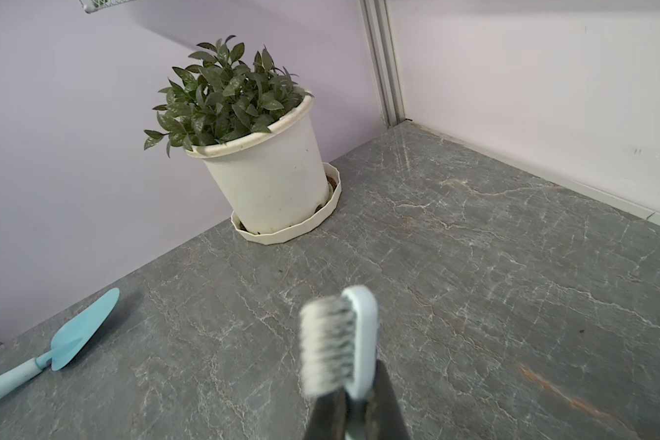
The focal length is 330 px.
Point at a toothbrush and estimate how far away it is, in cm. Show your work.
Pixel: (336, 319)
Edges: (301, 379), (373, 381)
Size in the image = √((373 - 301)² + (381 - 379)²) = 72 px
True size ≈ 1.8 cm
Distance = focal length · true size / size in the image = 330 · 1.8 / 72 = 8.2 cm
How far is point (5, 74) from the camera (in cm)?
38.2
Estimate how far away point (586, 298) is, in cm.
26.9
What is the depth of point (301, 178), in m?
0.41
